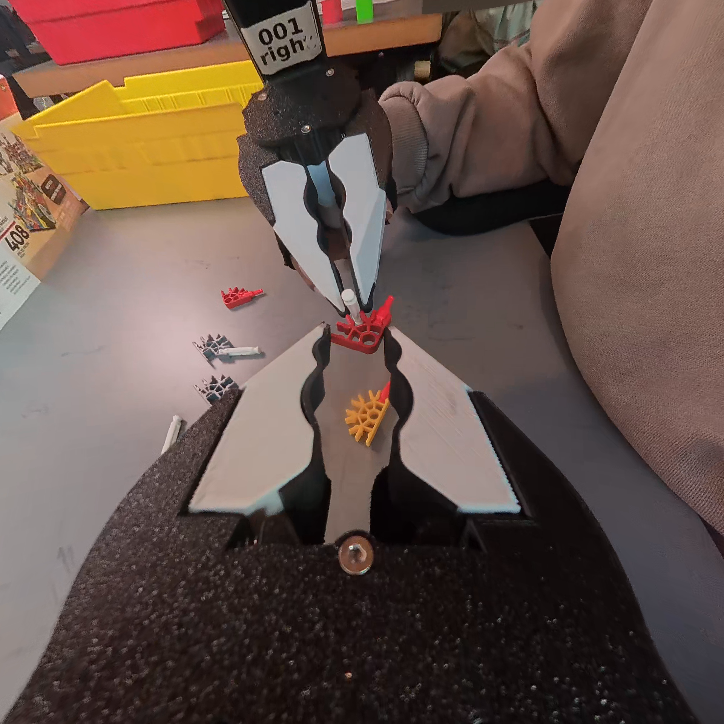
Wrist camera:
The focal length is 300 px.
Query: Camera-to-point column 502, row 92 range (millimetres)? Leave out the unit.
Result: 265
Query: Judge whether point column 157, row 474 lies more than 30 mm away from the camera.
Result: yep
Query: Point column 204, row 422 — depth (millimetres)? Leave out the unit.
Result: 83
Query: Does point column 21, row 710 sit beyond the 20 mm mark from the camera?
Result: yep
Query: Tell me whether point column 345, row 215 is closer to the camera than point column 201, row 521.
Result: nope
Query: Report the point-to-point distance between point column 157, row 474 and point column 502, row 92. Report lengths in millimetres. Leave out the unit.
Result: 368
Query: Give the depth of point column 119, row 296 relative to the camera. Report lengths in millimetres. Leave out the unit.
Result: 312
